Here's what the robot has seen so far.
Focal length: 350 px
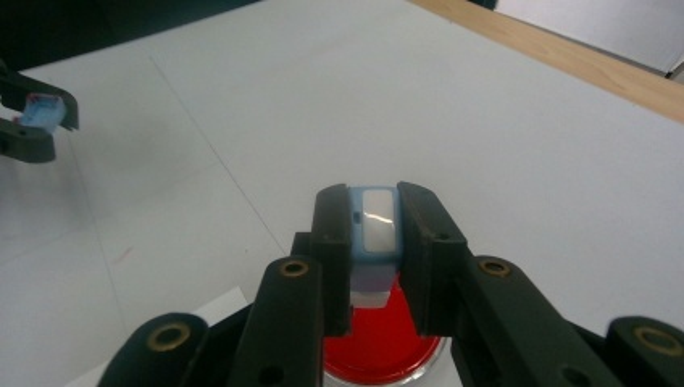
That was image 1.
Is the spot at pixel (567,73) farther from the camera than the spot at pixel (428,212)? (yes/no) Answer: yes
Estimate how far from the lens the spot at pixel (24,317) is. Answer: about 193 millimetres
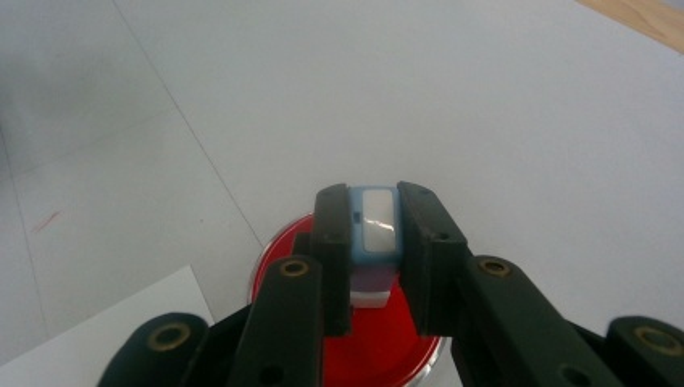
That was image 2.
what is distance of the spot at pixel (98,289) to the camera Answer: about 154 millimetres
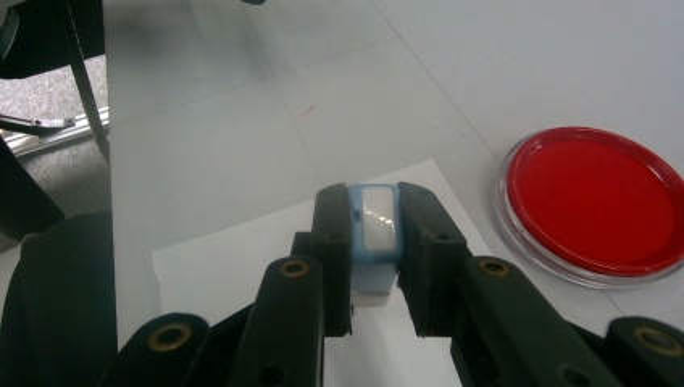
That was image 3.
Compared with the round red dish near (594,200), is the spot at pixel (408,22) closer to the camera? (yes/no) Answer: no
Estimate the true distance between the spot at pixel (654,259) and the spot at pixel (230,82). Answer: about 238 millimetres
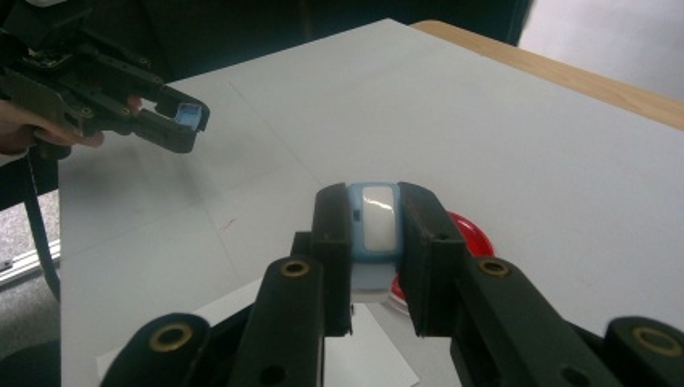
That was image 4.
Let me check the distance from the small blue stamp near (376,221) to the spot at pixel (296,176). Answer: about 224 millimetres
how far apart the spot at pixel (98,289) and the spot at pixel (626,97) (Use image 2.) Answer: about 308 millimetres
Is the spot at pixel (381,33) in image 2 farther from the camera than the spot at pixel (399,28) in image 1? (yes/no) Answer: no
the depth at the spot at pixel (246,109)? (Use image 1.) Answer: about 305 millimetres
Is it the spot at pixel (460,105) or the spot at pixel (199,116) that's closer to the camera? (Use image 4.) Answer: the spot at pixel (199,116)
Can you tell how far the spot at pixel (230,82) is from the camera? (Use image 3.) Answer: about 229 millimetres
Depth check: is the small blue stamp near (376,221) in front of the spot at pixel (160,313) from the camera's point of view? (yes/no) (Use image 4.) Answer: yes
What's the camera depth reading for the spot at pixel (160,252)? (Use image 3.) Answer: about 169 millimetres
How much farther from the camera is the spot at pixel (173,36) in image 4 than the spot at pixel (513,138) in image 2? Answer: 737 millimetres
